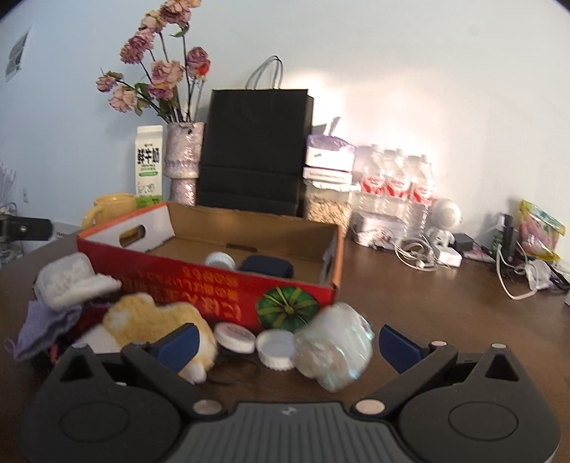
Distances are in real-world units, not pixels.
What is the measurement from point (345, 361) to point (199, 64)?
0.629m

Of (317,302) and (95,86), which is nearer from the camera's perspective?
(317,302)

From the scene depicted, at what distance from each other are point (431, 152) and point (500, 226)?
0.906 ft

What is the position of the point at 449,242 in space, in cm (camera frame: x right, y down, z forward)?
(42.1, 1.8, 62.1)

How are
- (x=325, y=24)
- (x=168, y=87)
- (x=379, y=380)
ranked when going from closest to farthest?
(x=379, y=380) < (x=168, y=87) < (x=325, y=24)

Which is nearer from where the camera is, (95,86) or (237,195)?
(237,195)

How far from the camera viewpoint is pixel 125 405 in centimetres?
4.7

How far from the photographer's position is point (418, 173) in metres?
0.622

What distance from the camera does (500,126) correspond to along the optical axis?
0.546 metres

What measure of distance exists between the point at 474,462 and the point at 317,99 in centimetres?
74.1

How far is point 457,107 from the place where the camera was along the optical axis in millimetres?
571

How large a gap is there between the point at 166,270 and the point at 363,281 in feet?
0.954

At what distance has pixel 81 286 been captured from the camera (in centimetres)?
19.3

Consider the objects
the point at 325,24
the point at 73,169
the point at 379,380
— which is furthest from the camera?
the point at 73,169

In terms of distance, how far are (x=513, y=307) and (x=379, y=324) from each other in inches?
11.98

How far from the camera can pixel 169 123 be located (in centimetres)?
65.6

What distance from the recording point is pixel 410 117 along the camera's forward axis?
0.614 m

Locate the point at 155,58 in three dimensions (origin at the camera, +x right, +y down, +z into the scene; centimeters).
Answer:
(-42.3, -58.4, 71.5)

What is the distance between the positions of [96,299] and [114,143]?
0.868 meters

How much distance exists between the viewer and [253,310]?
25.4 centimetres

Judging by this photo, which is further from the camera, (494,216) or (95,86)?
(95,86)

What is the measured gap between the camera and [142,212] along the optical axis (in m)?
0.426

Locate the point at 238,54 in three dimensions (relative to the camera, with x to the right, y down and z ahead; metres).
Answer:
(-0.132, -0.507, 0.667)
